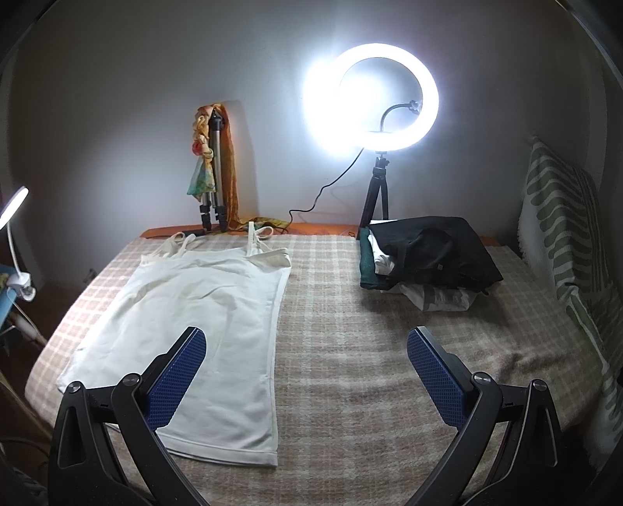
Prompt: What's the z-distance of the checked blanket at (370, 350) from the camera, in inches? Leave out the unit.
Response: 11.9

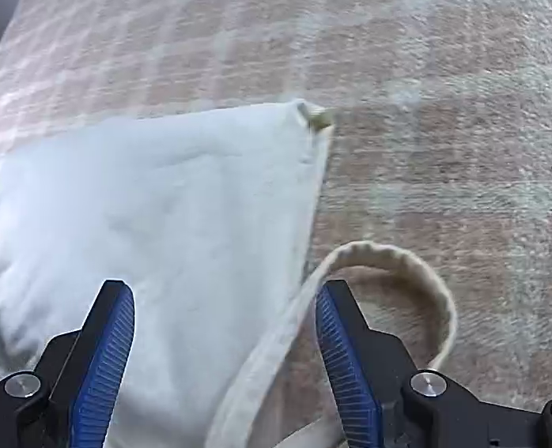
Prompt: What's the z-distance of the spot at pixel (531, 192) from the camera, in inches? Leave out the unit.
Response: 4.7

